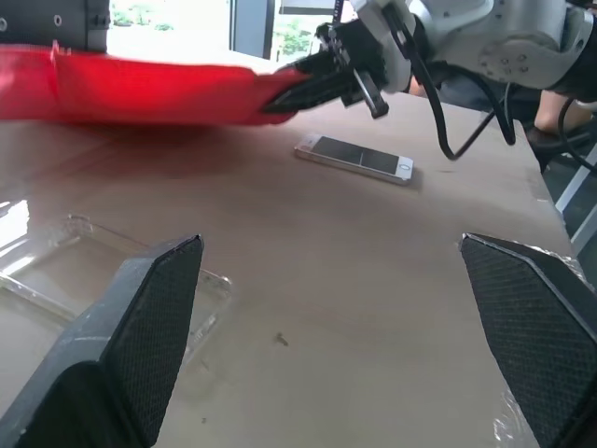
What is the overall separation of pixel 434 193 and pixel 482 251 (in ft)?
0.87

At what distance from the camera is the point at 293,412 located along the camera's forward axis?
0.496 ft

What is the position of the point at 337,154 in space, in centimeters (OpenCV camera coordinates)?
(3.8, -7.1, 37.1)

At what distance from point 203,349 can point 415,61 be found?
230 mm

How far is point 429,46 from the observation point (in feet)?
0.87

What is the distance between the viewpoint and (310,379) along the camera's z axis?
0.541 ft

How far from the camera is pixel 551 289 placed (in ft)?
0.21

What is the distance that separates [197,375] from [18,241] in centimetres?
14.7

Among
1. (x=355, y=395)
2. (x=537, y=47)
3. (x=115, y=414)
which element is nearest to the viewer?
(x=115, y=414)

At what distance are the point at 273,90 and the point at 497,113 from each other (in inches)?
7.55

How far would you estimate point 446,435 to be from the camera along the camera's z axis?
0.15 m

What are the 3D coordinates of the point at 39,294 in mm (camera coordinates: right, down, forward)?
(-133, 35, 187)

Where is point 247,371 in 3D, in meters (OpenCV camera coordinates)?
(-0.023, 0.066, 0.166)

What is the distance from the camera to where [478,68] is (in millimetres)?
280

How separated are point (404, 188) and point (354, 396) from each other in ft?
0.73

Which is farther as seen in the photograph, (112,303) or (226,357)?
(226,357)

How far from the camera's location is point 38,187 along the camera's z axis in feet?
0.88

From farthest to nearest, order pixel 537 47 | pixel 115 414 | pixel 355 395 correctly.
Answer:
1. pixel 537 47
2. pixel 355 395
3. pixel 115 414

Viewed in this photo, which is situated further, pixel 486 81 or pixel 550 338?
pixel 486 81

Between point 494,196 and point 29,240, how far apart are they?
1.239 feet

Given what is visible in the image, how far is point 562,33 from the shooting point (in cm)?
26.0

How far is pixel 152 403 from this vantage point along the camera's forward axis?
0.221ft

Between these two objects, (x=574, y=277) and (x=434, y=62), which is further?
(x=434, y=62)
